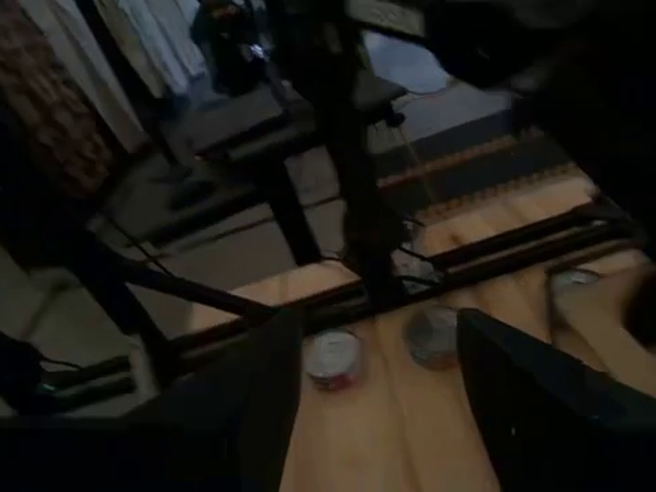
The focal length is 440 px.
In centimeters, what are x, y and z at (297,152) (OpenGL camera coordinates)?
(-7.4, 22.6, -107.3)

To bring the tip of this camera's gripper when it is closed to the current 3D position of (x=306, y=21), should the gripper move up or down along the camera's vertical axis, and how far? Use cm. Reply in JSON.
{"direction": "up", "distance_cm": 22.7}

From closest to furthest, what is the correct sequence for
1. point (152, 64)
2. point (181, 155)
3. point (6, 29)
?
point (181, 155)
point (6, 29)
point (152, 64)

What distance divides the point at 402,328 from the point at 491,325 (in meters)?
0.526

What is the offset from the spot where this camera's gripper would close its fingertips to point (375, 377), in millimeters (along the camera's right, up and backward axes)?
(50, -157, -481)

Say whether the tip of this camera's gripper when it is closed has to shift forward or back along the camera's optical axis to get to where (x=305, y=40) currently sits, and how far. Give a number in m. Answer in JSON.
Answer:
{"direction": "forward", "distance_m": 0.312}

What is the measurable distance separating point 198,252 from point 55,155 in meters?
1.810

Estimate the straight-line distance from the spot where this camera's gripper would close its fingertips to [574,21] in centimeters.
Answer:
20.0

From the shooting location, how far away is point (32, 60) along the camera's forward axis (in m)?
3.370

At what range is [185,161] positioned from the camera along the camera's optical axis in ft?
4.446

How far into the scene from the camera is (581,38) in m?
0.217

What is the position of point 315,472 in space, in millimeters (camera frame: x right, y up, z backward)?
(-15, -262, -509)

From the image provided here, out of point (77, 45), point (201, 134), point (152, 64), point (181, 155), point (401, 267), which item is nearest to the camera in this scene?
point (401, 267)

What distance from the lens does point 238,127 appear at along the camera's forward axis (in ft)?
3.788

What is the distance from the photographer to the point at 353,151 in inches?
20.75

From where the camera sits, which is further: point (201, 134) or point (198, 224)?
point (201, 134)

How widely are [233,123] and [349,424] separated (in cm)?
90.0

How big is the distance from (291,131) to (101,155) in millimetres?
3422

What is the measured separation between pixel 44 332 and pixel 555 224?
296.7 centimetres

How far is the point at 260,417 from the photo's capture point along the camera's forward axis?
0.221 ft

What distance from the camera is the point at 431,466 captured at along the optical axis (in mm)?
469

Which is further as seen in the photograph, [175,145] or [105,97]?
[105,97]

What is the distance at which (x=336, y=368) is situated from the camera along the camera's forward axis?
0.583 m

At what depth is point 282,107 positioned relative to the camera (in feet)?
3.881

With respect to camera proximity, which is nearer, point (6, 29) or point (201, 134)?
point (201, 134)

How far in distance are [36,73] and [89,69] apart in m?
0.438

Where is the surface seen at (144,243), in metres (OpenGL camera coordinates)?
(-0.441, 0.005, -1.070)
